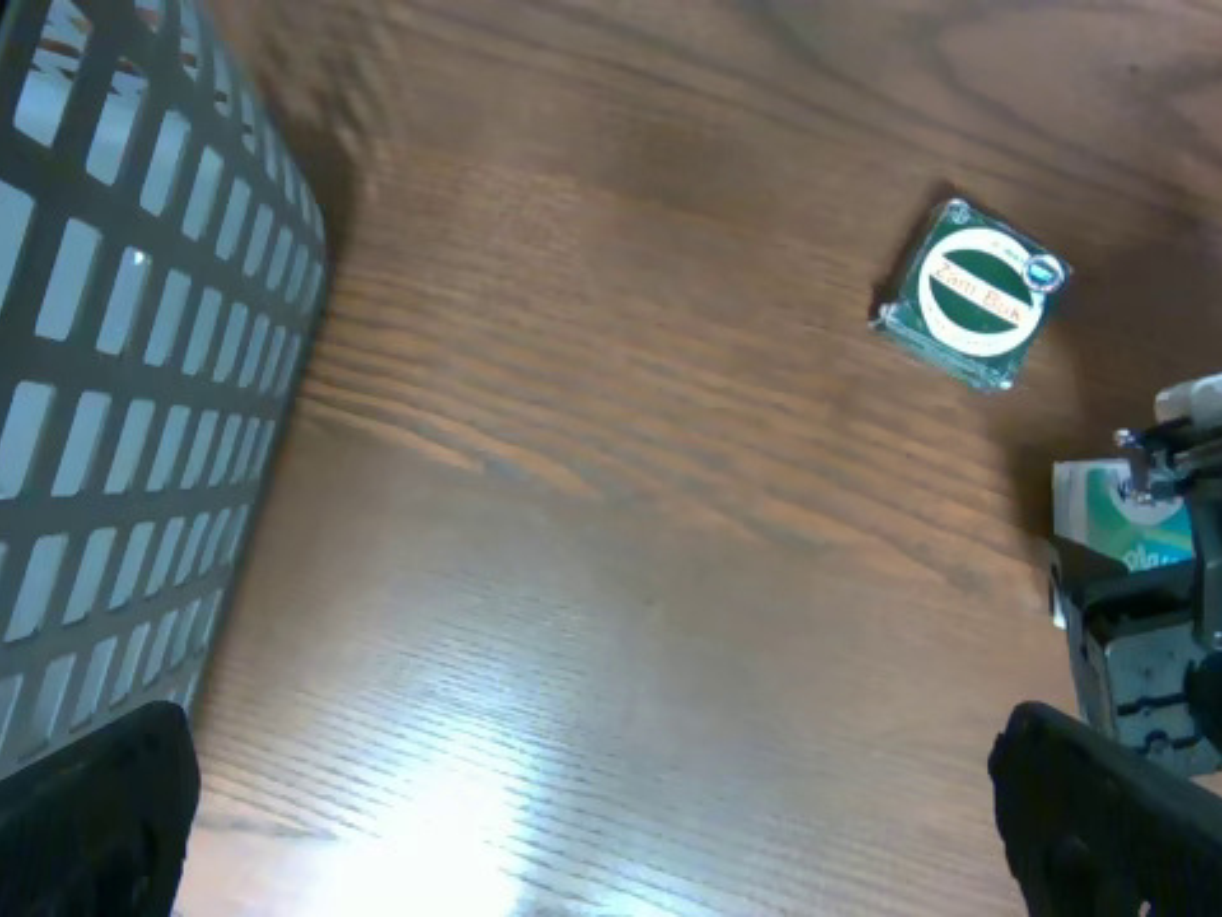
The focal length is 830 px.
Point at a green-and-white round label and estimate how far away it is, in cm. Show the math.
Pixel: (983, 276)
Opposite edges: (923, 263), (1036, 320)
Size in the image = √((1036 − 923)² + (320 − 263)²) = 127 px
Physical size ≈ 5.5 cm
Depth = focal length × physical size / size in the image = 830 × 5.5 / 127 = 35.9 cm
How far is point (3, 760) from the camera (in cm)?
20.8
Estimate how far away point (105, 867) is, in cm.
8.4
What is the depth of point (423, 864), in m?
0.377
